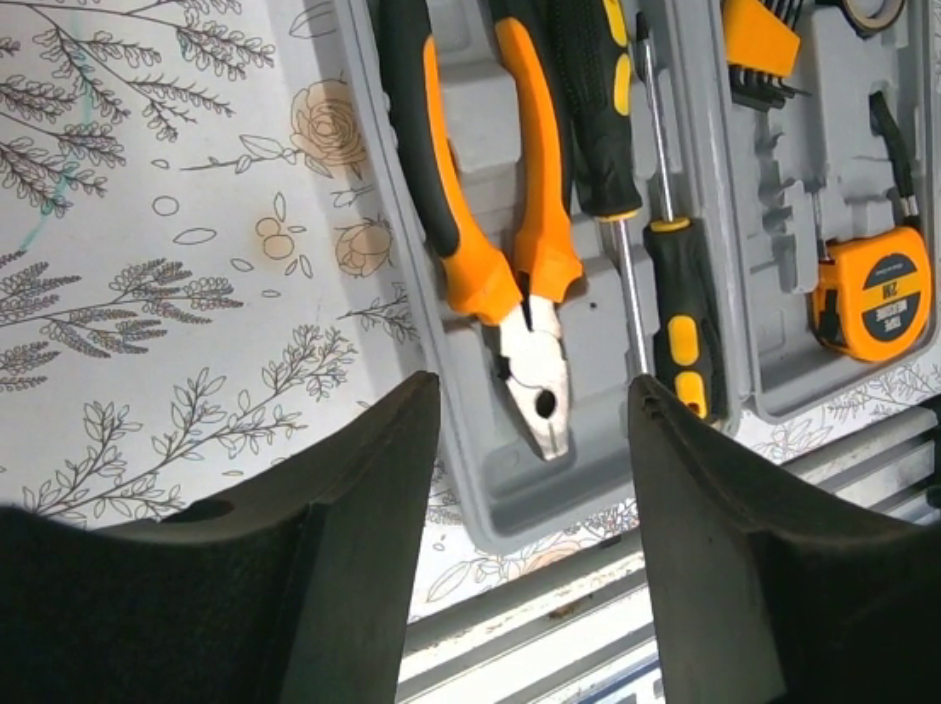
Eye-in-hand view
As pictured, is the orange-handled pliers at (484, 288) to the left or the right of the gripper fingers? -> left
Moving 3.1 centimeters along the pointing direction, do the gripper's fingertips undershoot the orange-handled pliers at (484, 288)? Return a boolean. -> true
